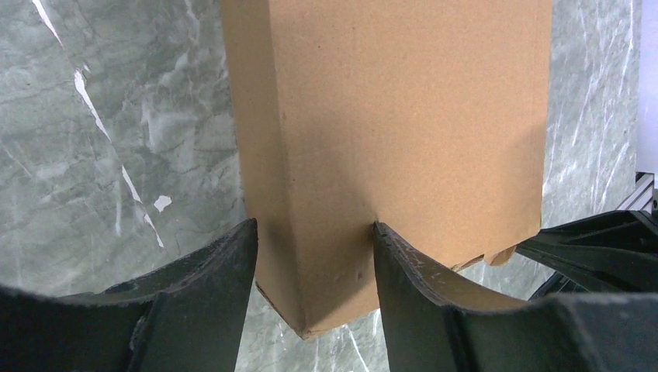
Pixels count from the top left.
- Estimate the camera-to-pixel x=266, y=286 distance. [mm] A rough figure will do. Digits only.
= 167
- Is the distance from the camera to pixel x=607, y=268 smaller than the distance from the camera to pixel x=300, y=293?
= no
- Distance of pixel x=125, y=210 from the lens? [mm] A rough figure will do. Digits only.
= 149
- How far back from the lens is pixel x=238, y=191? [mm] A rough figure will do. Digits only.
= 176
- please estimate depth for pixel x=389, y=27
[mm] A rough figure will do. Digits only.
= 135
